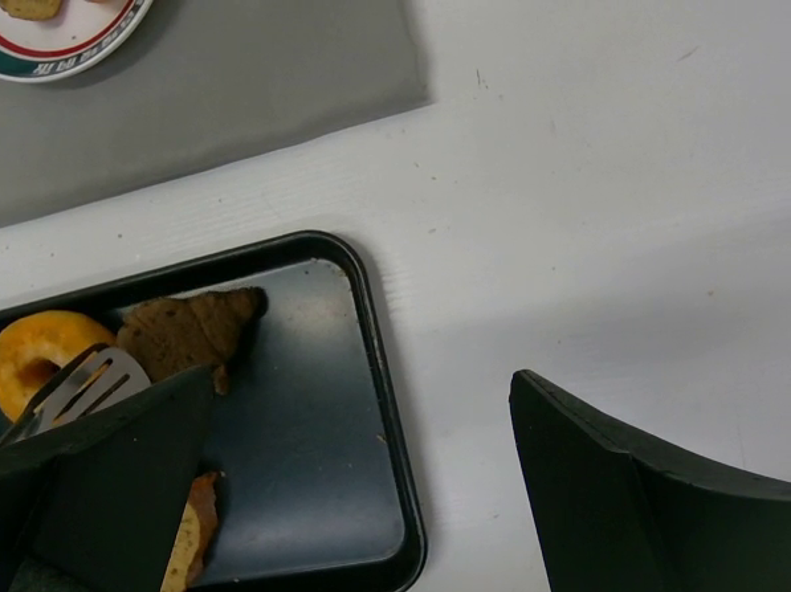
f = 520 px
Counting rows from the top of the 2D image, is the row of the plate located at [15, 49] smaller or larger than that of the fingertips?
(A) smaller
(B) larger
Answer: A
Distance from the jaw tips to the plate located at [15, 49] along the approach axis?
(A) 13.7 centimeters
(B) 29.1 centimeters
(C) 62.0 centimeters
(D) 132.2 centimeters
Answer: B
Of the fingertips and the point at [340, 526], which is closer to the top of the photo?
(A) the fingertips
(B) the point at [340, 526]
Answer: A
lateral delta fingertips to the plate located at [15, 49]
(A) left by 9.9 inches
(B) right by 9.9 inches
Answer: A
